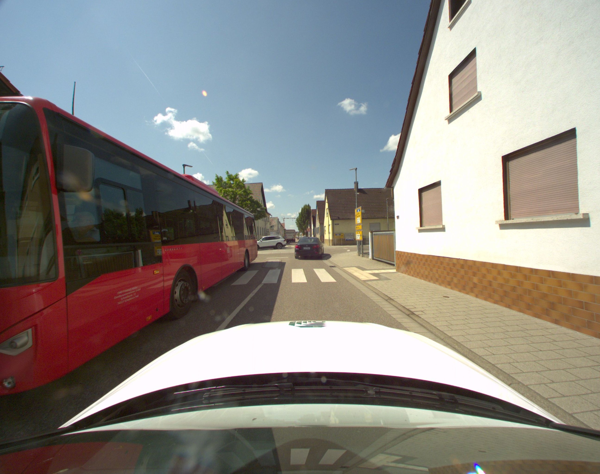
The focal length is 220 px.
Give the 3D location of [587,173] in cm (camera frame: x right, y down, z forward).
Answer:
(385, -84, 305)

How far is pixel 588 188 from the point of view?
305cm

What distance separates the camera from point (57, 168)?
2.16 m

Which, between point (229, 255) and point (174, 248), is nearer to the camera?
point (174, 248)

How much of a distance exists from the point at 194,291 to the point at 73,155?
348 cm

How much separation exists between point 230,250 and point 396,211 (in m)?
6.36

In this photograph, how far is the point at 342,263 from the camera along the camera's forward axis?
12158mm

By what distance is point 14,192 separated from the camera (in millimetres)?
2108

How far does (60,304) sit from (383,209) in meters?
35.4

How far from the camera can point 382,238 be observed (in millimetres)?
11896

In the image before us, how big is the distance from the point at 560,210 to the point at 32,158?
657cm

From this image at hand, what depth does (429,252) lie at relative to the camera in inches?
260

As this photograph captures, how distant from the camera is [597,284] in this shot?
2940 millimetres

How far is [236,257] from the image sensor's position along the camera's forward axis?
28.1 ft

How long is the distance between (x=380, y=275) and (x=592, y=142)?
5813 mm

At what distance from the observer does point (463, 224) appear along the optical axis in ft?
17.3

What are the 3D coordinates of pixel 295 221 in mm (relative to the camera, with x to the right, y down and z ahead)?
(-2751, -4533, 74578)

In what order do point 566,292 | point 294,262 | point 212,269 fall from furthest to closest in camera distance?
1. point 294,262
2. point 212,269
3. point 566,292

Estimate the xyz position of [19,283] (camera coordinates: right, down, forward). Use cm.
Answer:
(-245, 41, 193)

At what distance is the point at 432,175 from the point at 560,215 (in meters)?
3.39

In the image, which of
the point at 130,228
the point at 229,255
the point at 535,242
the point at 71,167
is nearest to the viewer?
the point at 71,167

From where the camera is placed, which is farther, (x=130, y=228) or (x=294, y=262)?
(x=294, y=262)
